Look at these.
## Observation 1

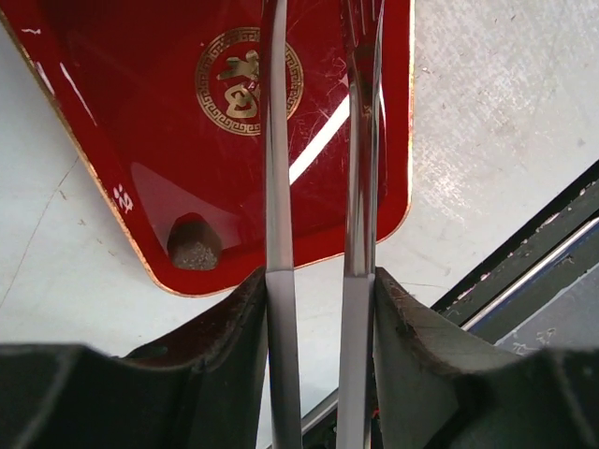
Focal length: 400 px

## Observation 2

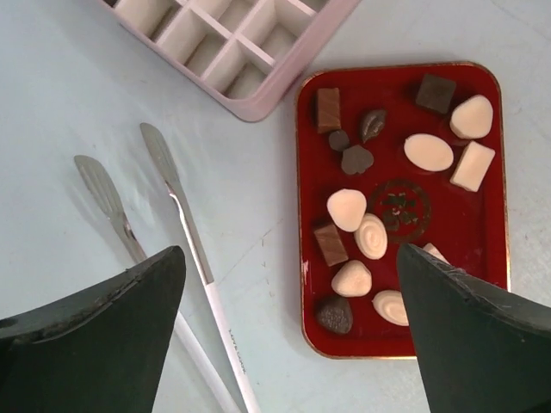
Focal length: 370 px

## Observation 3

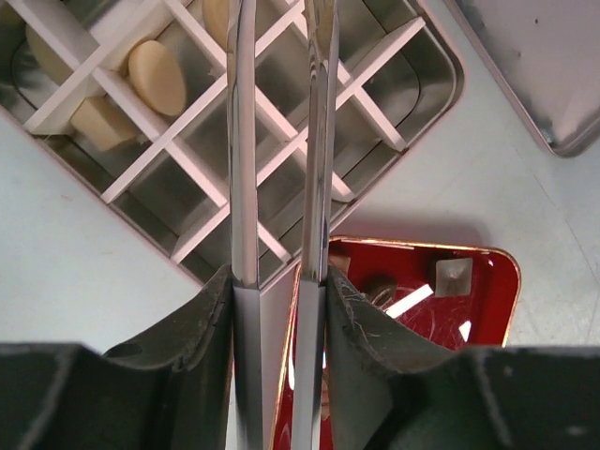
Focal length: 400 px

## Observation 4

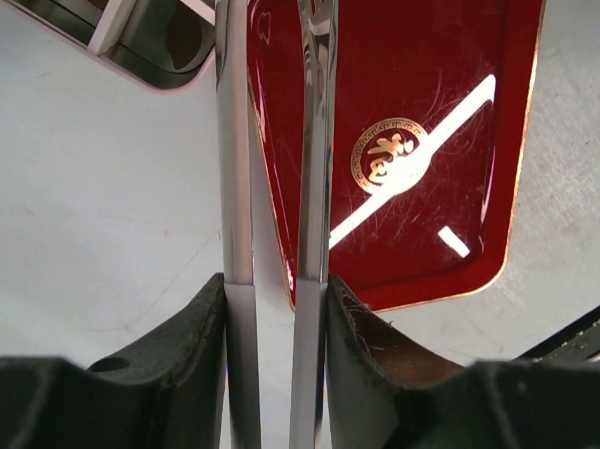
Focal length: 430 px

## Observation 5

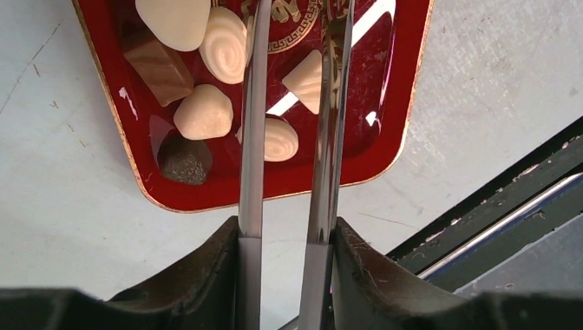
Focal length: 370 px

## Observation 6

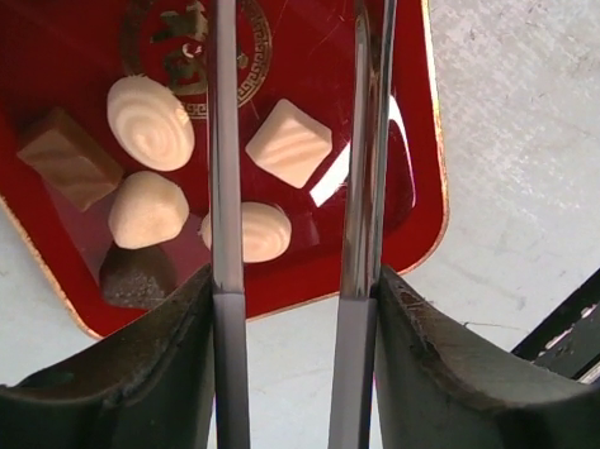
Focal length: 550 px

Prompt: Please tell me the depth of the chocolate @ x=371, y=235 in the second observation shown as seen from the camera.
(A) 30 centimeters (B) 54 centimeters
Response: A

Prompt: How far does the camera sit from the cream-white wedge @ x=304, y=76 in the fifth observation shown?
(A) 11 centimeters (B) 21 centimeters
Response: B

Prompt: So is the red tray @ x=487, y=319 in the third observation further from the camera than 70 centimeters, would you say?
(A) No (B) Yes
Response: A

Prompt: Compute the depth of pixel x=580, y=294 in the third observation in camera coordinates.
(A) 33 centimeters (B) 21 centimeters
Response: A

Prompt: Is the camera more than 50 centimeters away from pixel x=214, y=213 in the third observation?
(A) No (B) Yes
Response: A

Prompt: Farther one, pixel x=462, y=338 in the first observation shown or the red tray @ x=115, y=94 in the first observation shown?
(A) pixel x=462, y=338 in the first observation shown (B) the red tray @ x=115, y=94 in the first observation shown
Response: B

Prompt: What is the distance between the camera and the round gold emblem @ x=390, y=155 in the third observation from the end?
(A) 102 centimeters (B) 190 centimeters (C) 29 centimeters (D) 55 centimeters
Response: C

